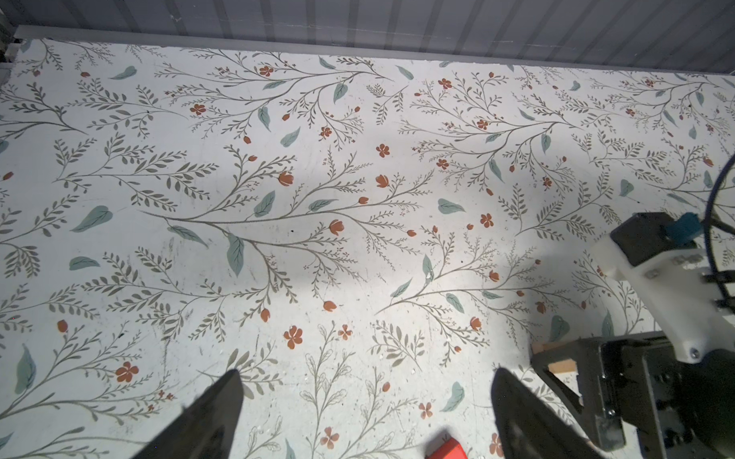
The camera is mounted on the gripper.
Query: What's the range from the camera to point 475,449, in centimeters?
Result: 23.1 cm
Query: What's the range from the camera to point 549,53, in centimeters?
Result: 45.3 cm
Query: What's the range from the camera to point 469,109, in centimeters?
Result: 36.9 cm
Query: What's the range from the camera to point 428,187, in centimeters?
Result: 31.6 cm
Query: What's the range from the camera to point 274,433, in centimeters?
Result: 21.4 cm
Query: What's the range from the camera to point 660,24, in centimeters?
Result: 42.6 cm
